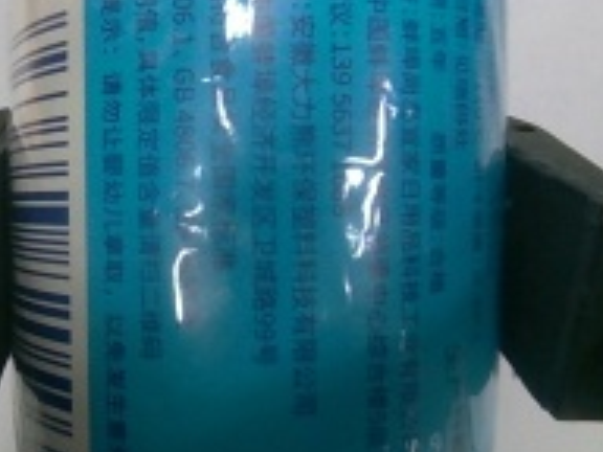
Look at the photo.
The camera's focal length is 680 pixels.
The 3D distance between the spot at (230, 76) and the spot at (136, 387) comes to 36 mm.
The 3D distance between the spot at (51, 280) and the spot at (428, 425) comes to 47 mm.
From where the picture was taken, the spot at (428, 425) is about 82 mm away.
